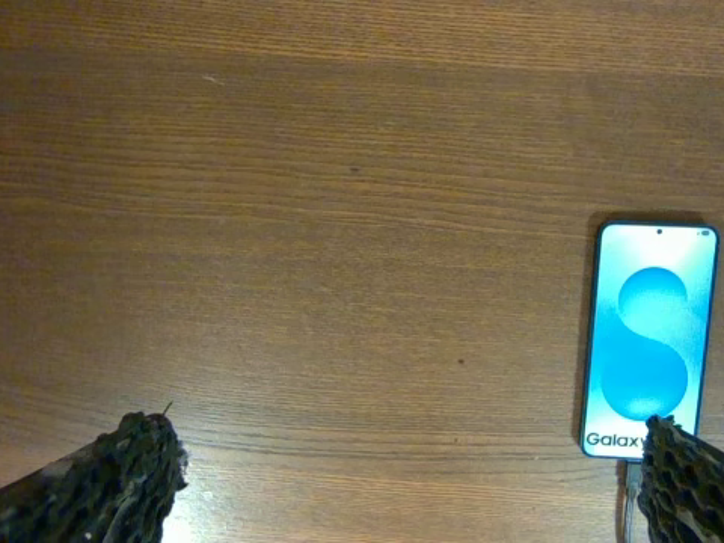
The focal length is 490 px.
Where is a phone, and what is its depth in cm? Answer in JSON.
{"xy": [655, 266], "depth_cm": 31.4}
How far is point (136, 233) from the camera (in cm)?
33.0
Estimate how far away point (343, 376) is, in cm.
33.7
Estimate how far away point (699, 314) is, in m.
0.32
